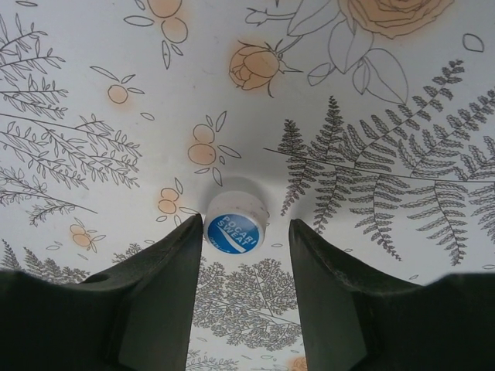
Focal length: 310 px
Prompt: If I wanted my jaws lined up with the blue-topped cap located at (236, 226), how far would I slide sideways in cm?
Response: Left: 0.4cm

